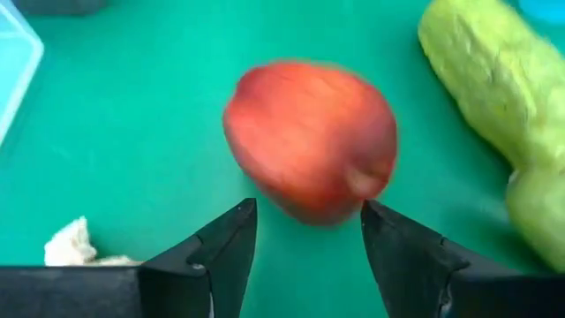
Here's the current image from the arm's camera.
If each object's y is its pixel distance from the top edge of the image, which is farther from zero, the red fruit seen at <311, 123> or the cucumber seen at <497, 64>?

The red fruit.

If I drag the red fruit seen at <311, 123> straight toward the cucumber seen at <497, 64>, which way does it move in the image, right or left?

Right.

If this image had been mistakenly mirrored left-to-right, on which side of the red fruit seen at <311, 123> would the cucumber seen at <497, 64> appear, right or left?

Left.

